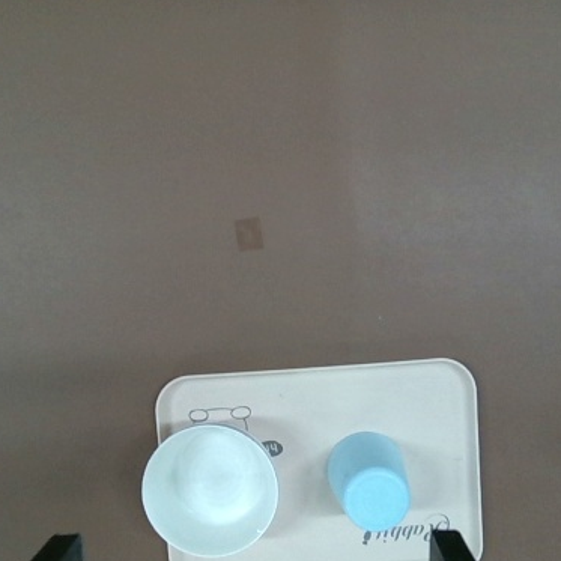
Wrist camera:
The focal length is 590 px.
To blur out the light blue cup for privacy, which half of the image can stay sharp, right or left?
[1] right
[2] left
Answer:
2
With the gripper at the image centre, which of its sides is more likely to bump the light blue cup, right or left?
[1] left
[2] right
Answer:
2
